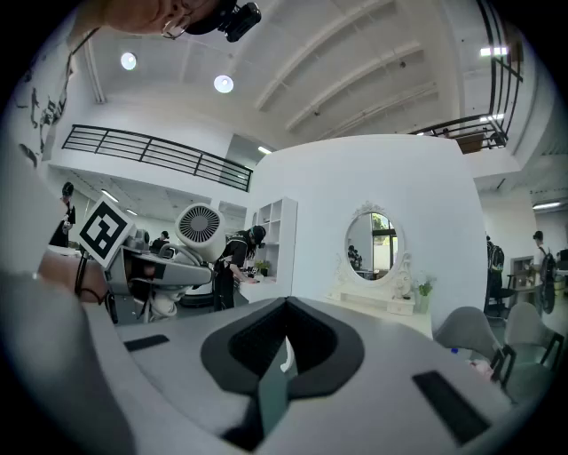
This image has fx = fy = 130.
**Please tell me whether the hair dryer @ (197, 224) or the point at (193, 166) is farther from the camera.**
The point at (193, 166).

**Estimate depth: the point at (244, 231). Answer in meters.**
Roughly 1.67 m.

**What depth would a depth sensor at the camera report for the point at (276, 132) in meters?**
Roughly 4.58 m.

**how much further is the point at (257, 109) than the point at (249, 285) from the cam
Answer in meters.**
Roughly 2.56 m.

**Which object lies further away from the lens, the point at (389, 169) or the point at (193, 212)?**
The point at (389, 169).

**Give the 3D distance separating the point at (244, 231) and the hair dryer @ (197, 224). Answer in meters.**
Roughly 1.54 m.

**Let me check the distance from the point at (257, 109) to the point at (193, 212). Answer in meters.**
Roughly 5.88 m.

